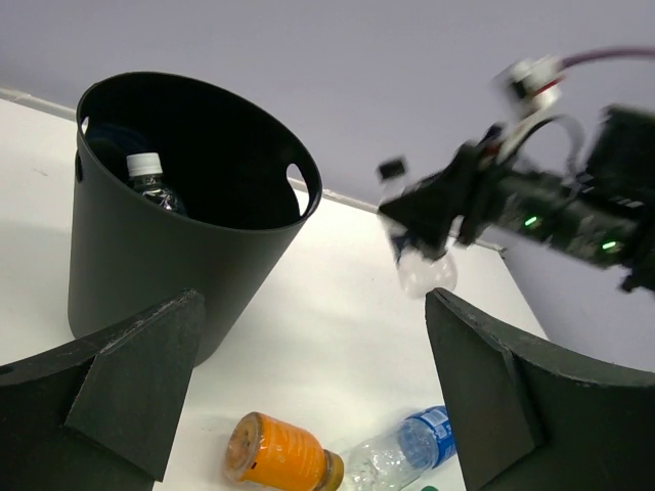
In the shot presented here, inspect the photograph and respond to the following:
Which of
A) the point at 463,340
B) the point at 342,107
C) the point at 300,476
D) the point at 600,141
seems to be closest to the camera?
the point at 463,340

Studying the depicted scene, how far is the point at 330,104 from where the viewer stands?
2.314 feet

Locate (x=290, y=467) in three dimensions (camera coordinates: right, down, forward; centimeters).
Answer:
(-3.7, 20.0, 36.6)

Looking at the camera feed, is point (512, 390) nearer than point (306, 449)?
Yes

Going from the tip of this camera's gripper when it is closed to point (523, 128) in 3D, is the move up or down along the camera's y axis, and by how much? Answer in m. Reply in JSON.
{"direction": "up", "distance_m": 0.114}

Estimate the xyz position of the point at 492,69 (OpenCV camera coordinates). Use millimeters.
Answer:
(285, -320, 696)

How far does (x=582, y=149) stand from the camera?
2.811ft

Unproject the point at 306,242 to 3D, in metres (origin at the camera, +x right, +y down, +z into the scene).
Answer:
(-0.041, -0.014, 0.688)

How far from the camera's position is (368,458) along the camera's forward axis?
0.480 metres

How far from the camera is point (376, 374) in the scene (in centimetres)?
57.2

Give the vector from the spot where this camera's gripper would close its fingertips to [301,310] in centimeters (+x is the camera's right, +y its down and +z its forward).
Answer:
(-3.6, 7.0, 43.3)

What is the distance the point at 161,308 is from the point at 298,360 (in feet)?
1.395

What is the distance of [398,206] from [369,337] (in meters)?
0.291

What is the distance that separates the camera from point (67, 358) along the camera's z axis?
8.2 cm

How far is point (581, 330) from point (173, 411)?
3.157 ft

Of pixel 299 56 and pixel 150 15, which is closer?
pixel 150 15

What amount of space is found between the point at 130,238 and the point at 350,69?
0.521 m

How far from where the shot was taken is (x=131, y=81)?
1.108 feet

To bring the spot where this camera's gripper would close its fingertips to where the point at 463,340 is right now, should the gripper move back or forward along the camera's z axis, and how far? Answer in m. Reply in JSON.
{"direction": "back", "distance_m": 0.040}

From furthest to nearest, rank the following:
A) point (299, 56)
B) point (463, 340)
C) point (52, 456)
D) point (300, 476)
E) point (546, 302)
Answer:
point (546, 302) > point (299, 56) > point (300, 476) > point (463, 340) > point (52, 456)

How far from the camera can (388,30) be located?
625 mm

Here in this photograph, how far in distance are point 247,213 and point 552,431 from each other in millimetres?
399

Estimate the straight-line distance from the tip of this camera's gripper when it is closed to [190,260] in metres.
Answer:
0.160

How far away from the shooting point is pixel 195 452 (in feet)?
1.299

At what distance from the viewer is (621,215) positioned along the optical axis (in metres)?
0.296

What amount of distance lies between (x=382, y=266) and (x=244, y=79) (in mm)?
403

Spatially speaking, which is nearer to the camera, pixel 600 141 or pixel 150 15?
pixel 600 141
